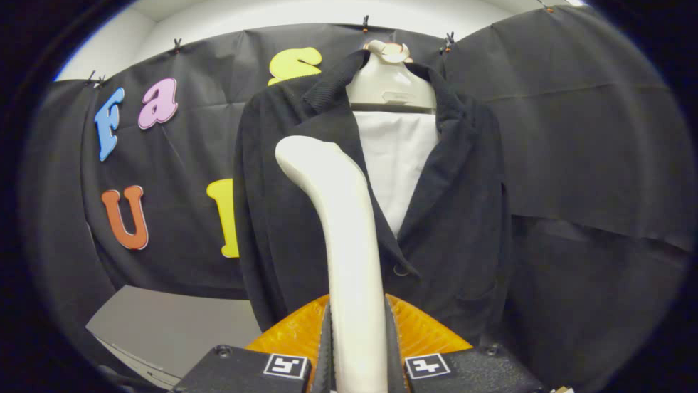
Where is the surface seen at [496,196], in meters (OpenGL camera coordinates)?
(0.233, 0.002, -0.309)

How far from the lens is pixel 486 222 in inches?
11.91

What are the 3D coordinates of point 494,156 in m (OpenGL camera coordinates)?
(0.231, 0.077, -0.309)

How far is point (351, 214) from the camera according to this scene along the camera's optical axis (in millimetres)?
127

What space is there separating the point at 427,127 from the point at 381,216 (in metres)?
0.155

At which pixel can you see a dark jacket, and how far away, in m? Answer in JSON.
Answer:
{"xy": [456, 231], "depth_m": 0.290}

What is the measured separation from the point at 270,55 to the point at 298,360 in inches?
35.36

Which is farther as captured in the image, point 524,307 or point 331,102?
point 524,307

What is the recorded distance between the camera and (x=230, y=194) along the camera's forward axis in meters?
0.675

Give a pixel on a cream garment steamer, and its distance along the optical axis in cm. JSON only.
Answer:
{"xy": [346, 245], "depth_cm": 12.1}

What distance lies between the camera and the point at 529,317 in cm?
43.7

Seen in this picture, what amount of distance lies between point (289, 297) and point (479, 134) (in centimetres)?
38.0

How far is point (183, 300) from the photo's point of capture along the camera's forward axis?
419 millimetres

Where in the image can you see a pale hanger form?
(390, 84)

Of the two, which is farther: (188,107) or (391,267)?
(188,107)

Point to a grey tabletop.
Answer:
(164, 330)

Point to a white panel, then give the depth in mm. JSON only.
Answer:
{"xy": [395, 159], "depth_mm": 281}

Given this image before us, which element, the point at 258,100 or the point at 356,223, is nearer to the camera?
the point at 356,223

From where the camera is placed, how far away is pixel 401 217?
278 mm

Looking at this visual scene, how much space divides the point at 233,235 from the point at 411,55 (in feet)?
3.520

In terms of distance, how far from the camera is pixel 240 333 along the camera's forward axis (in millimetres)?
346

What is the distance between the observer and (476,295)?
29.5cm
